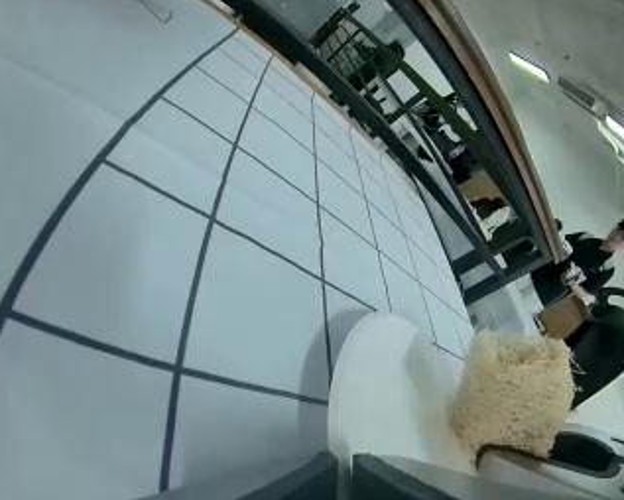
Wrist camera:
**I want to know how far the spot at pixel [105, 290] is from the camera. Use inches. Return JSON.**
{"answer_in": 3}

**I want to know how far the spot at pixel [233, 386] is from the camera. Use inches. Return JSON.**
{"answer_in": 4}

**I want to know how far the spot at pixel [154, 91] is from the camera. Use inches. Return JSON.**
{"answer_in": 6}

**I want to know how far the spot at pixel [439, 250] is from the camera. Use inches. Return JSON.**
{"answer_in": 16}

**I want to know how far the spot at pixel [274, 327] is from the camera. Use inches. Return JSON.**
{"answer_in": 5}

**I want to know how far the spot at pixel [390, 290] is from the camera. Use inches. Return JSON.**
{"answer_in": 9}

